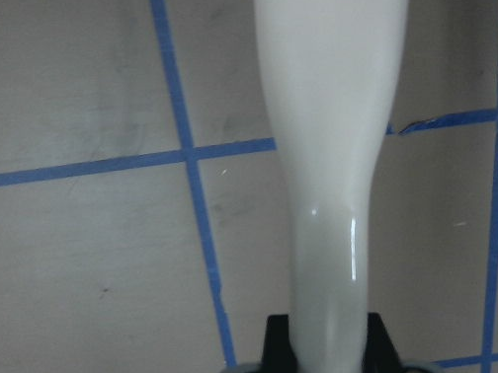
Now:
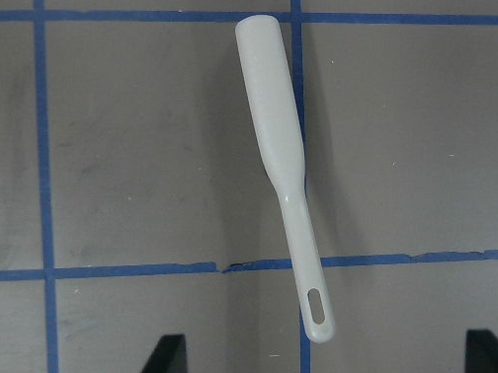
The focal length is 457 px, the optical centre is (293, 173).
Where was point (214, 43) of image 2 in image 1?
out of view
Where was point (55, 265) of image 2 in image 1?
[195, 144]
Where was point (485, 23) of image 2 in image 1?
out of view
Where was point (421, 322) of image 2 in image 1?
out of view
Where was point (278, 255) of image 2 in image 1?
[471, 106]
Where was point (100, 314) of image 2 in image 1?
[256, 195]
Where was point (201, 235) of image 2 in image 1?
hidden
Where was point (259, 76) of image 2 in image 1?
out of view
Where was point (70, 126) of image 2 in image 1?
out of view
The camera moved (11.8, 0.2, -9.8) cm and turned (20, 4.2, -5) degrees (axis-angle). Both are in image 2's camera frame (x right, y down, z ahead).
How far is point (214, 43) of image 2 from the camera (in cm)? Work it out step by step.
Match in image 1: out of view, so can't triangulate
Estimated depth ≈ 42.3 cm
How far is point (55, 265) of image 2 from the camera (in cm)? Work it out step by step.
Match in image 1: (195, 144)
Lens distortion: small
With the camera's turn undone = (195, 144) rotated by (-20, -4.2, 5) degrees = (151, 297)
Parallax in x = 151 - 55 = 96 px
Pixels from centre = 151 - 293 = -142 px
Depth = (focal length × move right - pixels from centre × move ahead) / parallax = (457 × 11.8 - (-142) × (-9.8)) / 96 = (5392.6 - 1391.6) / 96 = 4001 / 96 = 41.7 cm
